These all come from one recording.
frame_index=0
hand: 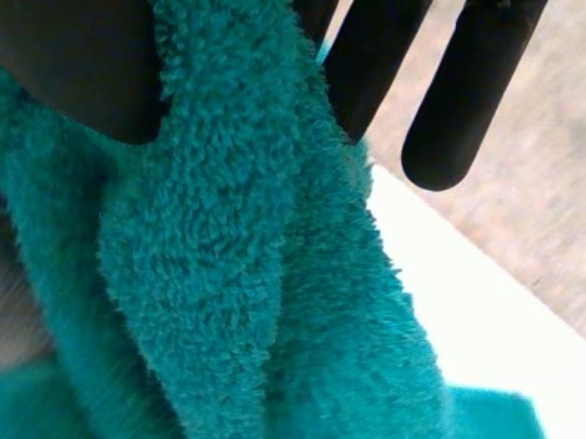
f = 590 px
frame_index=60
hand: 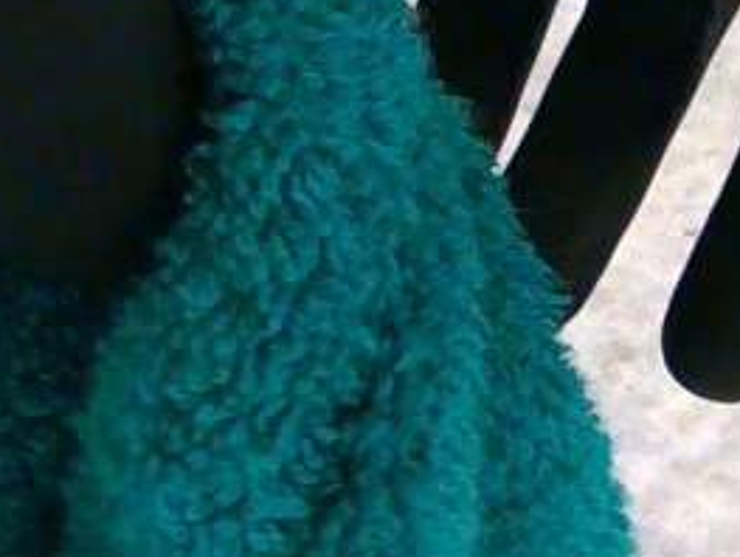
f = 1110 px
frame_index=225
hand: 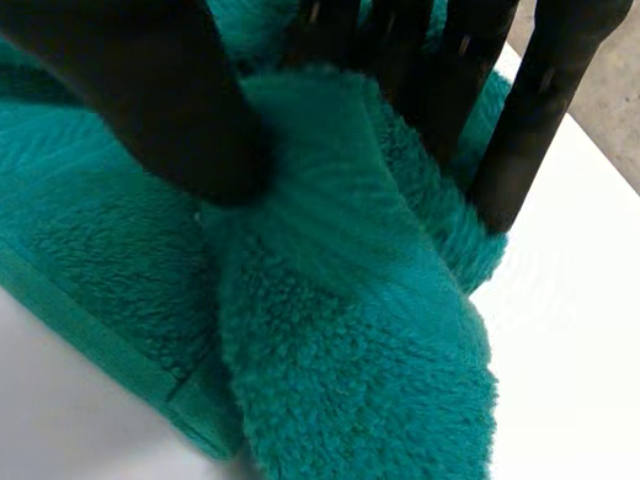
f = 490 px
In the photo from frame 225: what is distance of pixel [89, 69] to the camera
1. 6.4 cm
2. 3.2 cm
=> 1. 6.4 cm
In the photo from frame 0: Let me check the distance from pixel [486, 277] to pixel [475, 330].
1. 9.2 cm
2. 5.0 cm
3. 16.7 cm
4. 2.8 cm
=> 1. 9.2 cm
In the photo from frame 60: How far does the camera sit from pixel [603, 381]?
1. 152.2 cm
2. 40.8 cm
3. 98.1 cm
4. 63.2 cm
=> 4. 63.2 cm
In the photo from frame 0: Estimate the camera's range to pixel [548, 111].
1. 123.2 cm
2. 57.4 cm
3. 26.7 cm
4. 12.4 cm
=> 2. 57.4 cm
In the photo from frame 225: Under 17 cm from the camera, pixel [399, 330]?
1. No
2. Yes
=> 2. Yes
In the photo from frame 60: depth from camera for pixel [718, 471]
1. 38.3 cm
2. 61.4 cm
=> 2. 61.4 cm
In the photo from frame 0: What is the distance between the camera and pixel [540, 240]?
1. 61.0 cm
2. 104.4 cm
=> 1. 61.0 cm
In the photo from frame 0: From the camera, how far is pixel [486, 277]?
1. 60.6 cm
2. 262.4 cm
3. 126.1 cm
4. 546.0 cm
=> 1. 60.6 cm
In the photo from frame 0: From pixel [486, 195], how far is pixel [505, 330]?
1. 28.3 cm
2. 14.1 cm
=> 2. 14.1 cm
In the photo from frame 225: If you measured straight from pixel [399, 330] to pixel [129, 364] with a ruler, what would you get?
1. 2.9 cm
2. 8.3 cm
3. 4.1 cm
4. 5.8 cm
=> 4. 5.8 cm
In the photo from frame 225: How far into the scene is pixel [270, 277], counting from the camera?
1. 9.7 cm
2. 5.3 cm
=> 1. 9.7 cm
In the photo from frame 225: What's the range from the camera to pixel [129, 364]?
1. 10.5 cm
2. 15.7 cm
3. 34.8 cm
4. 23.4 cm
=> 1. 10.5 cm
